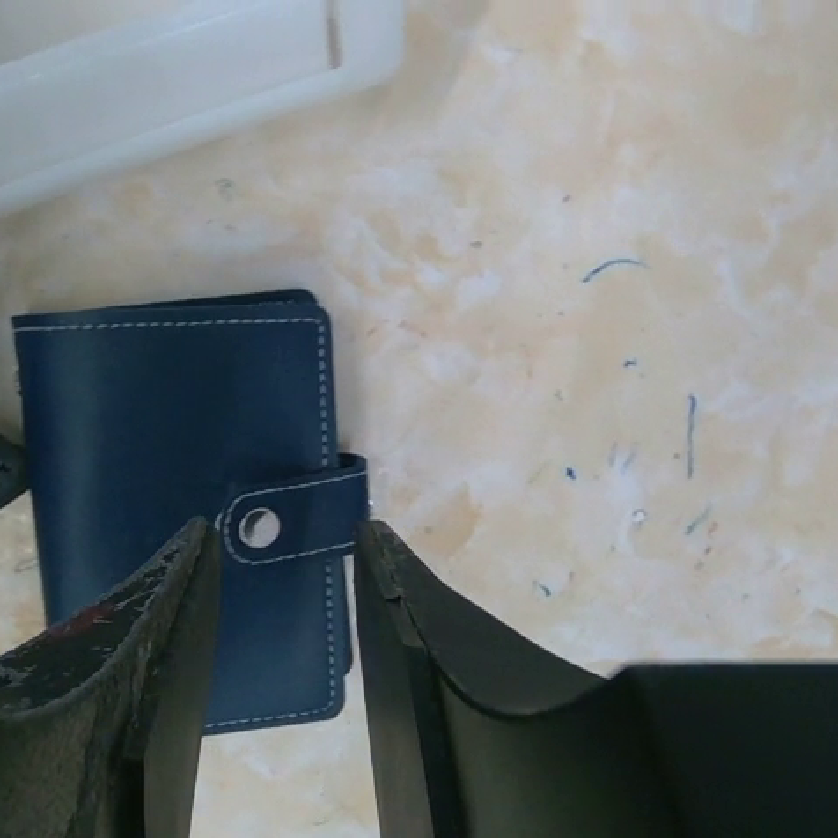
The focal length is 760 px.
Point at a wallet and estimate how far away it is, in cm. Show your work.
Location: (175, 388)
Endpoints: (37, 532), (366, 498)
Apparent size = √((366 − 37)² + (532 − 498)²) = 331 px
Actual size ≈ 7.9 cm
Distance from the camera = focal length × actual size / apparent size = 760 × 7.9 / 331 = 18.1 cm
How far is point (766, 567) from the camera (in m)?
0.231
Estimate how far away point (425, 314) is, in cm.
20.5
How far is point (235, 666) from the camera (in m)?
0.187
